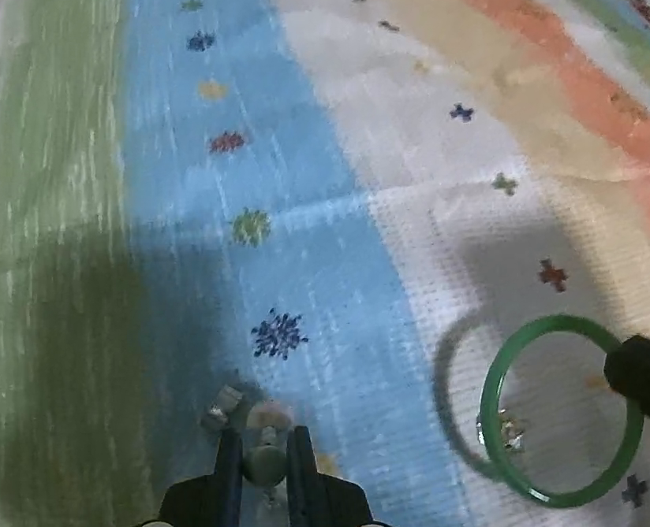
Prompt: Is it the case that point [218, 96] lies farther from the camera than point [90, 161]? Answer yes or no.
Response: Yes.

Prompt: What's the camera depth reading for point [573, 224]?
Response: Roughly 250 millimeters.

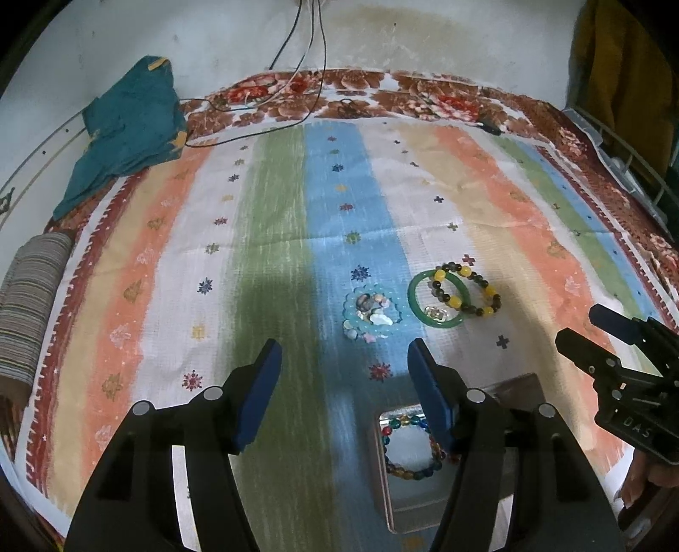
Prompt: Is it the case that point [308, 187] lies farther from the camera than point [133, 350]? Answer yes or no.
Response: Yes.

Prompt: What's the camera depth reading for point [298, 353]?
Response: Roughly 240 millimeters.

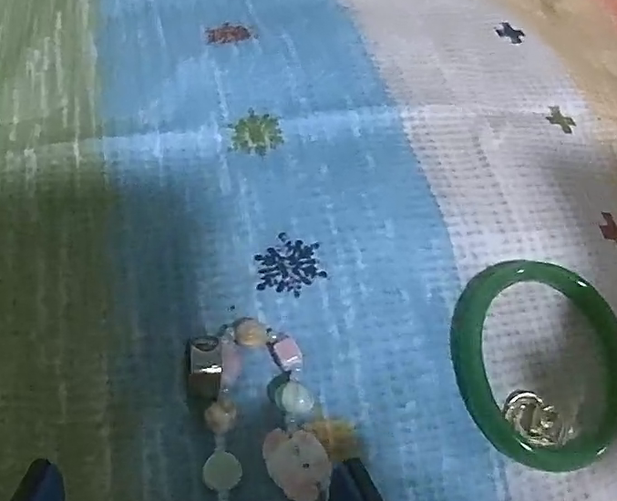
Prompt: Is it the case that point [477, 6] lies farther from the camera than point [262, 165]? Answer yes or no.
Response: Yes.

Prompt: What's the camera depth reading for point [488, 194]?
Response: Roughly 208 millimeters.

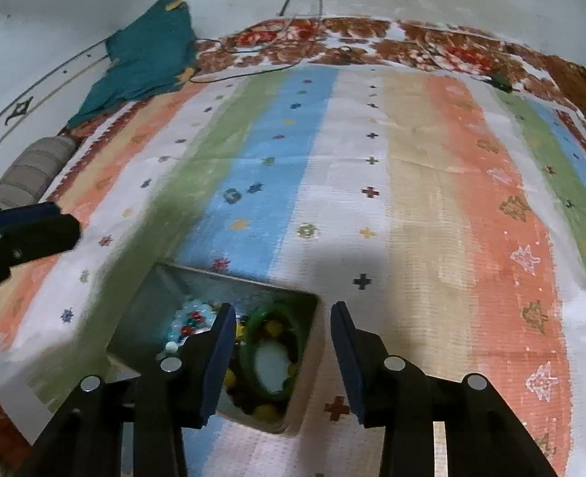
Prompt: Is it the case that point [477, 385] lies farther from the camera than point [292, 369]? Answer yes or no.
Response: No.

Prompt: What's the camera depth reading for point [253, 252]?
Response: Roughly 285 millimeters.

